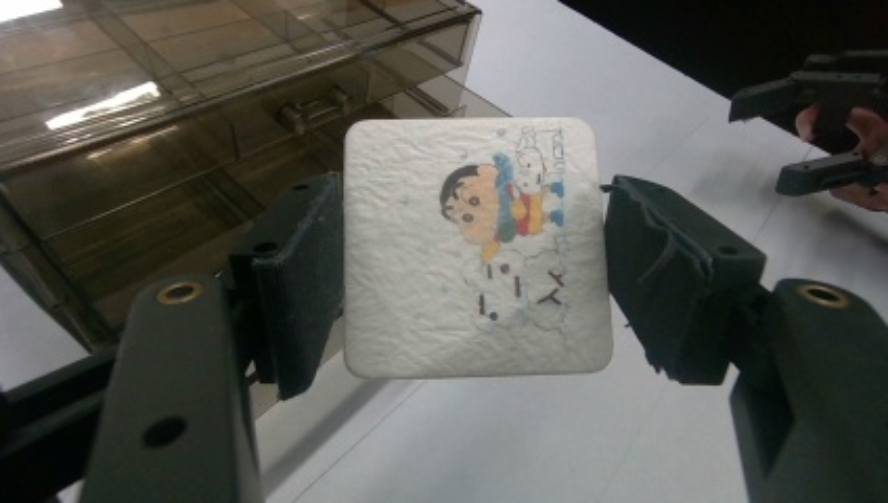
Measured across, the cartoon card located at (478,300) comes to 0.061 m.
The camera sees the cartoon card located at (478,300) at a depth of 0.105 m.
